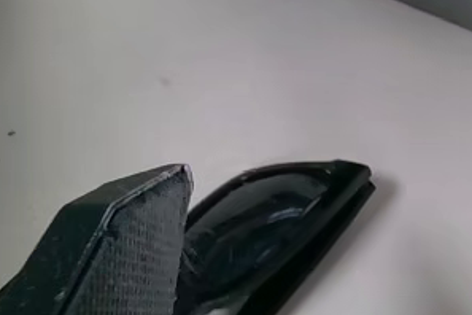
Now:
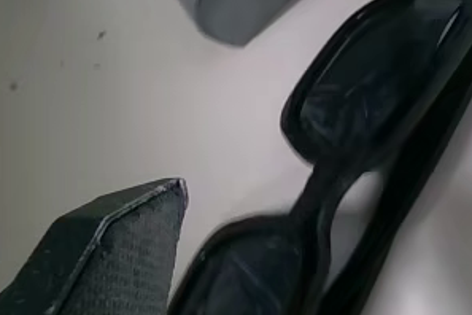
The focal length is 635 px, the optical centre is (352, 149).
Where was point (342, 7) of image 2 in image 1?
[233, 166]
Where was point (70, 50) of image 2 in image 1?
out of view
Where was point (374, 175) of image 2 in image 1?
[222, 313]
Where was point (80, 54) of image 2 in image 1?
out of view
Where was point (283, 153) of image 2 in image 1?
hidden
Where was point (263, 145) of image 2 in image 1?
hidden
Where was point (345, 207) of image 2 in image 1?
out of view
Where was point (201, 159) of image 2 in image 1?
hidden
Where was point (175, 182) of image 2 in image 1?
on the gripper
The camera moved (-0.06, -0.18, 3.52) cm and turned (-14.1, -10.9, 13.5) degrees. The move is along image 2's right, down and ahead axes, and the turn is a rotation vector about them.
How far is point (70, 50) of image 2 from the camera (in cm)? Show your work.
Same point in image 1: out of view, so can't triangulate
Estimated depth ≈ 22.1 cm
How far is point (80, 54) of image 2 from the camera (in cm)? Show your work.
Same point in image 1: out of view, so can't triangulate
Estimated depth ≈ 21.8 cm
